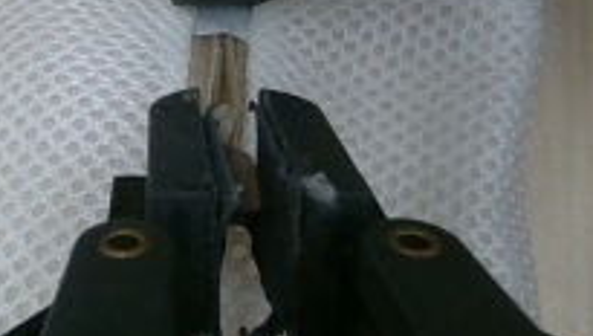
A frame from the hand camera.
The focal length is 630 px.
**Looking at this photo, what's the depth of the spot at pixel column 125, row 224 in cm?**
7.0cm.

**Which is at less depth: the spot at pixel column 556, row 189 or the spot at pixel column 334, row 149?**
The spot at pixel column 334, row 149.

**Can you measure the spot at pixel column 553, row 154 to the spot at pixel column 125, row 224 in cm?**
11.2cm.

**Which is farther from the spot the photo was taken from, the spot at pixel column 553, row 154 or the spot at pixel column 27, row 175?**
The spot at pixel column 553, row 154.

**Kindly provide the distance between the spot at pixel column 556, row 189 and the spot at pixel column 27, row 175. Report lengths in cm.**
11.3cm.

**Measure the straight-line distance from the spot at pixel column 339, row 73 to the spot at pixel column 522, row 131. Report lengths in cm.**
3.9cm.

